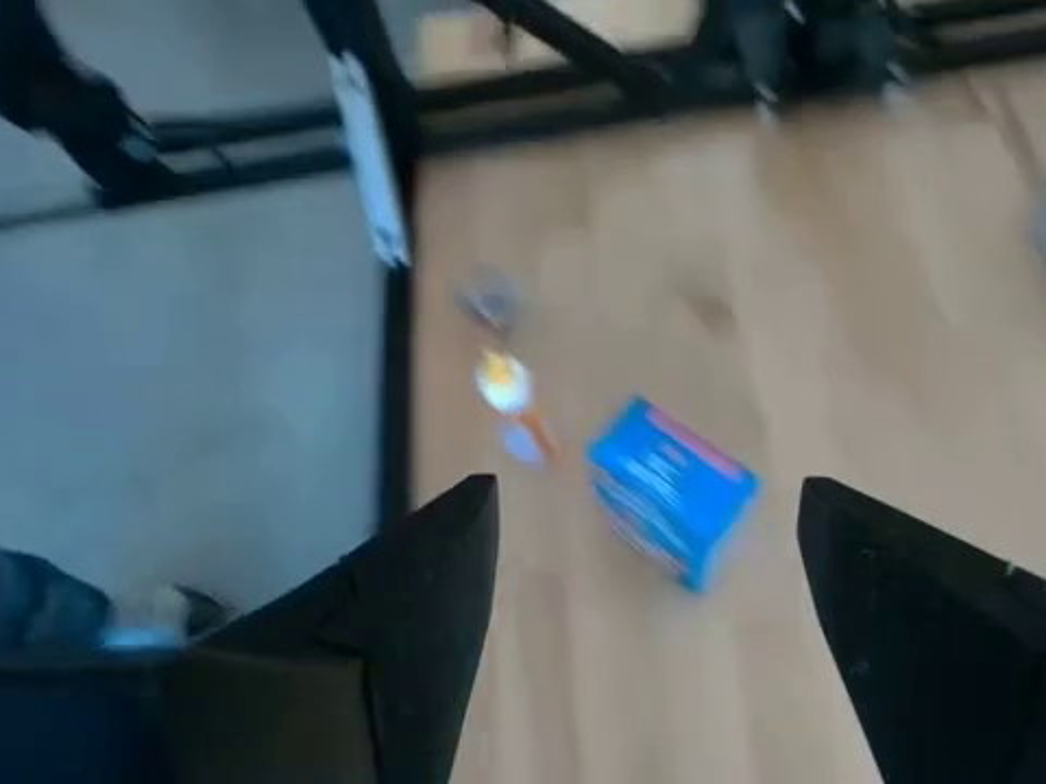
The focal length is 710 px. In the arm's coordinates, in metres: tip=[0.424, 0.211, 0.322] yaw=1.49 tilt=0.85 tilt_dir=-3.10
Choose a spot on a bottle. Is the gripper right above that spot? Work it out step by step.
Bottle: pixel (502, 377)
Going straight down, the gripper lands at: (691, 688)
Error right in the picture ≈ -0.093 m
Error up in the picture ≈ 0.153 m
Picture right, in the arm's axes = (cos(yaw), sin(yaw)) = (cos(1.49), sin(1.49)) = (0.081, 0.997)
Picture up, in the arm's axes = (-sin(yaw), cos(yaw)) = (-0.997, 0.081)
Move = error right · picture right + error up · picture up = -0.093 · (0.081, 0.997) + 0.153 · (-0.997, 0.081) = (-0.160, -0.080) m
New position = tip + move = (0.424, 0.211) + (-0.160, -0.080) = (0.264, 0.131) m
Length of the move = √((-0.160)² + (-0.080)²) = 0.179 m
Lined up (within 0.02 m)? 0.179 ≥ 0.02, so no
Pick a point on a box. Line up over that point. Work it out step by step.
Box: pixel (672, 486)
Going straight down, the gripper lands at: (691, 688)
Error right in the picture ≈ -0.002 m
Error up in the picture ≈ 0.077 m
Picture right, in the arm's axes = (cos(yaw), sin(yaw)) = (cos(1.49), sin(1.49)) = (0.081, 0.997)
Picture up, in the arm's axes = (-sin(yaw), cos(yaw)) = (-0.997, 0.081)
Move = error right · picture right + error up · picture up = -0.002 · (0.081, 0.997) + 0.077 · (-0.997, 0.081) = (-0.077, 0.004) m
New position = tip + move = (0.424, 0.211) + (-0.077, 0.004) = (0.347, 0.215) m
Length of the move = √((-0.077)² + 0.004²) = 0.077 m
Lined up to begin with (within 0.02 m)? 0.077 ≥ 0.02, so no
